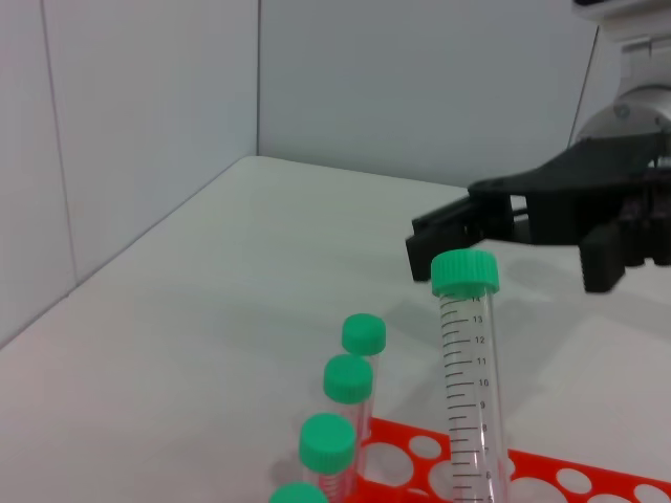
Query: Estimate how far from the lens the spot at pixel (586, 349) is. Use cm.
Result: 50.7 cm.
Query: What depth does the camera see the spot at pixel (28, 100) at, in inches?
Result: 17.0 in.
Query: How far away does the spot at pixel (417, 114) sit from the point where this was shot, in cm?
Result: 78.6 cm.
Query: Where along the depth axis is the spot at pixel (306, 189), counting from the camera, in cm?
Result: 75.7 cm.
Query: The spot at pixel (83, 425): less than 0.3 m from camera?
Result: No.
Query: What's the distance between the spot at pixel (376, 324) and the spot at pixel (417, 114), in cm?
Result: 53.2 cm.
